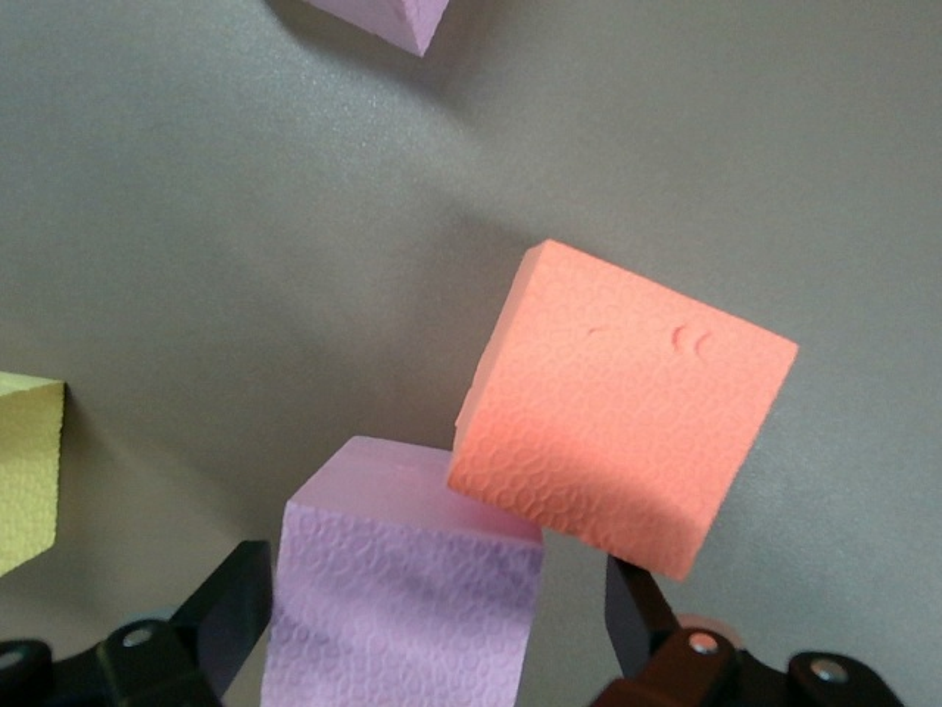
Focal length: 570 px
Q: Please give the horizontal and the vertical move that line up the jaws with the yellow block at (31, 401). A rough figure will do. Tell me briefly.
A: Adjust 129 mm left and 48 mm up.
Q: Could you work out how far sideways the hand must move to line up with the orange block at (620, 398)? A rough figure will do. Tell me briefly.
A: Probably 41 mm right.
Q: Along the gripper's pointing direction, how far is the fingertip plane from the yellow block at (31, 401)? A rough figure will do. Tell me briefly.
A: Approximately 17 mm.
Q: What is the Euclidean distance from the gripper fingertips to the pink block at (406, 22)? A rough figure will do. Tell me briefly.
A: approx 153 mm
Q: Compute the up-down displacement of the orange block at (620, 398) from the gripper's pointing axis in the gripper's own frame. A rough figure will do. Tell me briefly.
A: Looks like 58 mm up.
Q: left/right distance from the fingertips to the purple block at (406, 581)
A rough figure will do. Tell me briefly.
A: Maybe 5 mm left.
